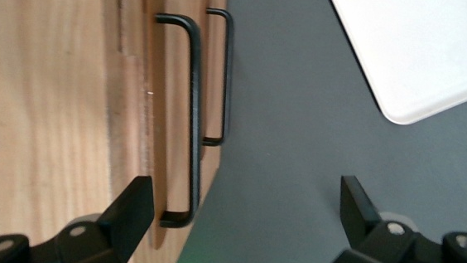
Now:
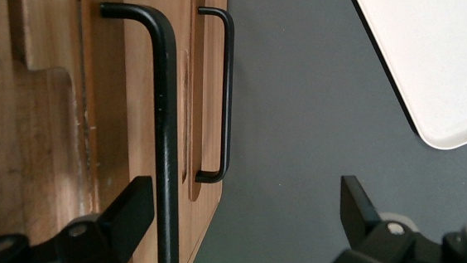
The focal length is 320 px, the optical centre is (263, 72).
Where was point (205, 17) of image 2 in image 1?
[211, 15]
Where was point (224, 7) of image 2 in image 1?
[225, 7]
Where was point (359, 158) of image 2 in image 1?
[334, 132]
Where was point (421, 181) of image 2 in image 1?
[384, 150]
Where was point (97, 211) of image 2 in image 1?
[151, 146]
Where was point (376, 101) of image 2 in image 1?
[348, 85]
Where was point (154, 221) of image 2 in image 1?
[181, 162]
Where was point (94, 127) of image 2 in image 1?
[152, 92]
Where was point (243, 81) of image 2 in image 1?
[238, 67]
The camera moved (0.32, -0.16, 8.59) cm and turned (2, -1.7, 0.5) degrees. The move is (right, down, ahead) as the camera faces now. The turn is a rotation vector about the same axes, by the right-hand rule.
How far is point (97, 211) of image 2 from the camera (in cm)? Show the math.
Match in image 1: (151, 146)
Lens distortion: small
With the camera's turn undone = (151, 146) rotated by (-2, 1.7, -0.5) degrees = (161, 158)
Disparity in x = 161 - 97 = 64 px
Pixels from centre = 161 - 263 = -102 px
Depth = (focal length * move right - pixels from centre * move ahead) / disparity = (320 * 0.32 - (-102) * 8.59) / 64 = (102.4 - (-876.18)) / 64 = 978.58 / 64 = 15.3 cm
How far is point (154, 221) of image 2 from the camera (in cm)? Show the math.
Match in image 1: (181, 162)
Lens distortion: small
With the camera's turn undone = (181, 162) rotated by (-2, 1.7, -0.5) degrees = (191, 174)
Disparity in y = 174 - 221 = -47 px
Pixels from centre = 174 - 72 = 102 px
Depth = (focal length * move down - pixels from centre * move ahead) / disparity = (320 * (-0.16) - 102 * 8.59) / (-47) = (-51.2 - 876.18) / (-47) = -927.38 / (-47) = 19.7 cm
